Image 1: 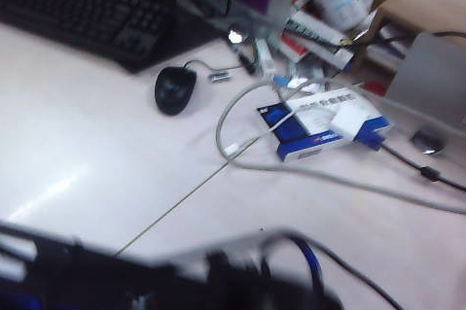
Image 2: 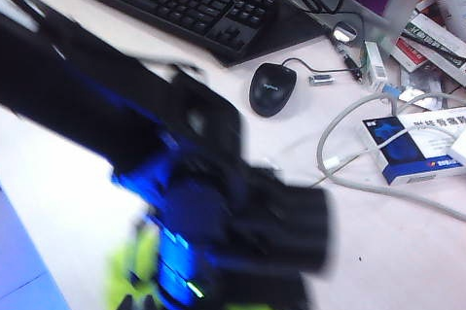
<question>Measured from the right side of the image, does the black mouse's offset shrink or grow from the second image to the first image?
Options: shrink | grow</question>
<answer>grow</answer>
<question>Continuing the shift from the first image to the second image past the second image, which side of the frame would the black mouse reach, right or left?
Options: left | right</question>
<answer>right</answer>
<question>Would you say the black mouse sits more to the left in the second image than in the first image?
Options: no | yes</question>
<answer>no</answer>
